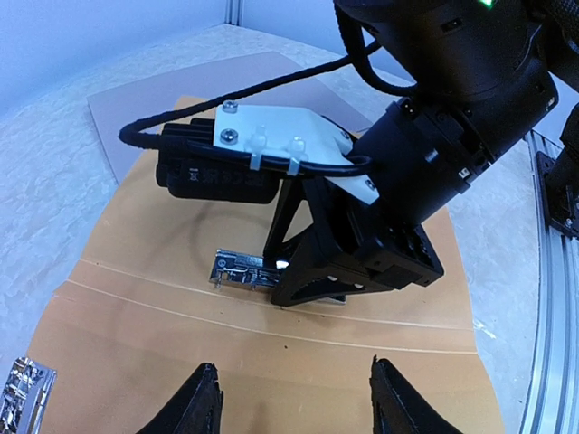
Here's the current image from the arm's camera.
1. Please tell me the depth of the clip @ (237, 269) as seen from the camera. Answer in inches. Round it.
9 inches
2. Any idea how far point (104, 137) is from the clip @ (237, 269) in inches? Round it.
9 inches
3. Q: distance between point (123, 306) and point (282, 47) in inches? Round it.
22 inches
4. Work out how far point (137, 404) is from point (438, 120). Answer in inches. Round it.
9 inches
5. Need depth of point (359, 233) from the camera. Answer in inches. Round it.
5 inches
